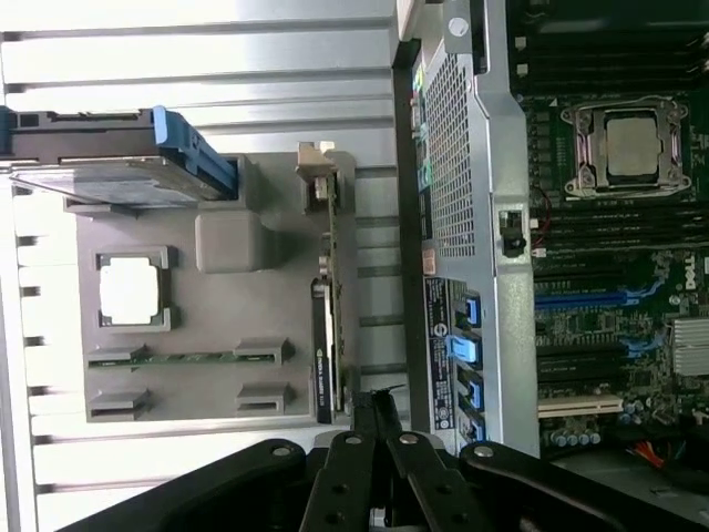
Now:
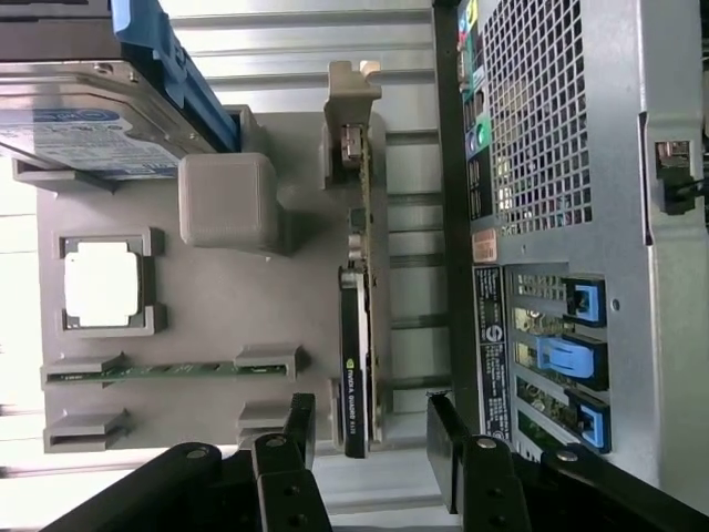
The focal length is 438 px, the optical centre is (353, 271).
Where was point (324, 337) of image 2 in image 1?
[305, 332]
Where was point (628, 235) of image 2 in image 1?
[488, 268]
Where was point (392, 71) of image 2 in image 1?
[361, 117]
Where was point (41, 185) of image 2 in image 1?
[82, 214]
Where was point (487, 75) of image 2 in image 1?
[428, 131]
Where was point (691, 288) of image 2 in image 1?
[521, 304]
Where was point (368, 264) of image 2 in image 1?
[332, 279]
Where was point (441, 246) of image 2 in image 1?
[399, 260]
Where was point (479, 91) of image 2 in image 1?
[424, 141]
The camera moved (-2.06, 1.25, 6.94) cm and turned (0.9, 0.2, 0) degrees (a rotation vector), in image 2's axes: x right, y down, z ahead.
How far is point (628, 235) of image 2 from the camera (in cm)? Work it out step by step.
Match in image 1: (488, 268)
Lens distortion: small
Without the rotation = (488, 268) rotated by (-0.9, -0.2, 0) degrees = (486, 275)
Shift in x = 486 - 628 = -142 px
Pixels from centre = 486 - 353 = 133 px
Depth = (focal length * move right - pixels from centre * move ahead) / shift = (438 * (-2.06) - 133 * 6.94) / (-142) = (-902.28 - 923.02) / (-142) = -1825.3 / (-142) = 12.9 cm
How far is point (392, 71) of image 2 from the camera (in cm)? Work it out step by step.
Match in image 1: (361, 117)
Lens distortion: small
Without the rotation = (361, 117) rotated by (-0.9, -0.2, 0) degrees = (359, 125)
Shift in y = 125 - 71 = 54 px
Pixels from centre = 125 - 271 = -146 px
Depth = (focal length * move down - pixels from centre * move ahead) / shift = (438 * 1.25 - (-146) * 6.94) / 54 = (547.5 - (-1013.24)) / 54 = 1560.74 / 54 = 28.9 cm
